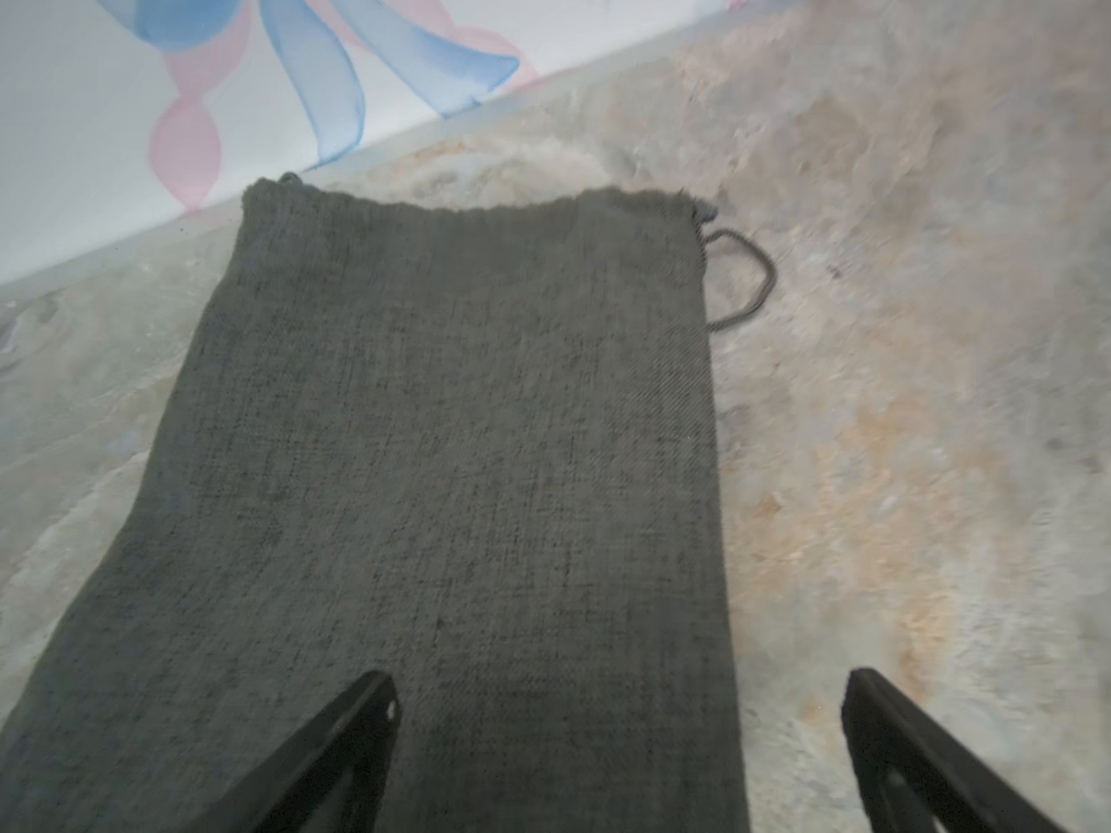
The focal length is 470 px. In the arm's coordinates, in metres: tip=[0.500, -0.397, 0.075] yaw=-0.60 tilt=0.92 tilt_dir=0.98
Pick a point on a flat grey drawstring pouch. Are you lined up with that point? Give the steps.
Flat grey drawstring pouch: pixel (434, 468)
Spot straight below the gripper: (625, 680)
Gap right in the picture ≈ -0.067 m
Gap up in the picture ≈ 0.062 m
Picture right, in the arm's axes = (cos(yaw), sin(yaw)) = (cos(-0.60), sin(-0.60)) = (0.825, -0.565)
Picture up, in the arm's axes = (-sin(yaw), cos(yaw)) = (0.565, 0.825)
Move = gap right * picture right + gap up * picture up = -0.067 * (0.825, -0.565) + 0.062 * (0.565, 0.825) = (-0.020, 0.089) m
Target = tip + move = (0.500, -0.397) + (-0.020, 0.089) = (0.480, -0.308) m
Length of the move = sqrt((-0.020)^2 + 0.089^2) = 0.091 m
Lined up (within 0.02 m)? 0.091 >= 0.02, so no
